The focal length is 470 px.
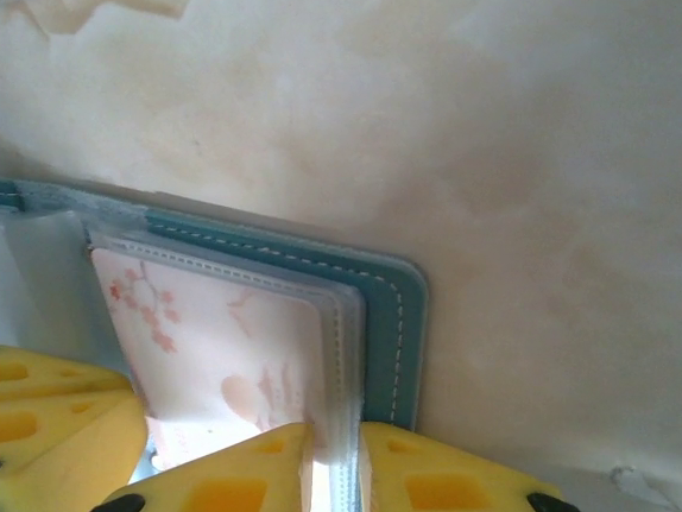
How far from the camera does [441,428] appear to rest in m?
0.087

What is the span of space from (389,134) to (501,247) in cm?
2.3

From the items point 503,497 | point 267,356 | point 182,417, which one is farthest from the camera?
point 182,417

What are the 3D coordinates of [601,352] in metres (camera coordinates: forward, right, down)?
(0.067, 0.037, 0.014)

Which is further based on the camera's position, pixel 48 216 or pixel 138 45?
pixel 48 216

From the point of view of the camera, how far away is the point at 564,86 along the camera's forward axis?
54 mm

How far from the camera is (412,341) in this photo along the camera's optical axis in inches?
3.08

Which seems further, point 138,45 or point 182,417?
point 182,417

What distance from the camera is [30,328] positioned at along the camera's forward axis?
11.7 cm

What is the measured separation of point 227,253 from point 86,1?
50 millimetres

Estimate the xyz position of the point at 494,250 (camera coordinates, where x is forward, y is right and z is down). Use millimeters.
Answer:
(67, 22, -1)

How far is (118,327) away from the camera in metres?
0.105

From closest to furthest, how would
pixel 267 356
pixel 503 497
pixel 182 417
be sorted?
pixel 503 497
pixel 267 356
pixel 182 417

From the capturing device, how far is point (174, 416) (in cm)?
11.1

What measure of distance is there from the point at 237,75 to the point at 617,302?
65 millimetres

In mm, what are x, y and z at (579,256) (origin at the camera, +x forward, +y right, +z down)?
(62, 32, 0)

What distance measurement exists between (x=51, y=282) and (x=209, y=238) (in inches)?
2.01

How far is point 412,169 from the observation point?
0.067 meters

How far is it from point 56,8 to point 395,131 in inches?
2.68

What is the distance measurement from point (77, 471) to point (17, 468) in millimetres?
14

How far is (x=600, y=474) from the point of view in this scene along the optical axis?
76 millimetres

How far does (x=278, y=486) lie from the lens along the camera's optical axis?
6.5 cm

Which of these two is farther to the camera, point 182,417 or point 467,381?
point 182,417
